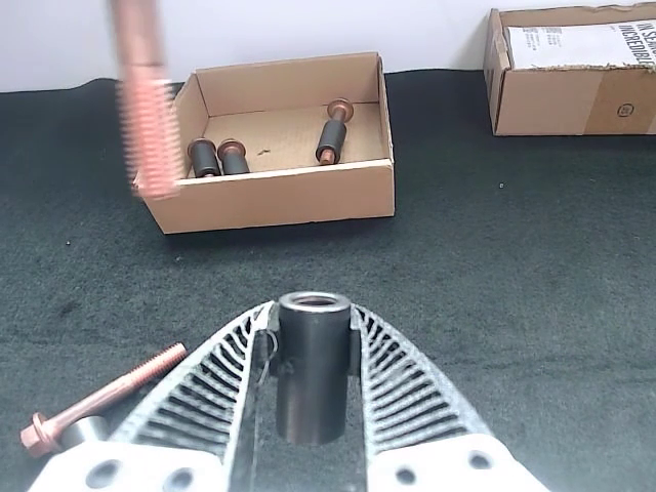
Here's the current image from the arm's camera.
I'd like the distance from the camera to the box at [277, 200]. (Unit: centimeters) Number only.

28.5

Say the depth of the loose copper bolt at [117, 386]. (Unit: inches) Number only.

8.9

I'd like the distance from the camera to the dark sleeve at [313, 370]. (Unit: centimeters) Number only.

11.5

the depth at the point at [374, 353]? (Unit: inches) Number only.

4.3

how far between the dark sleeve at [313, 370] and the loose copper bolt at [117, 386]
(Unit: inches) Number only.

6.0

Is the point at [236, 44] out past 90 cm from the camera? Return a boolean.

False

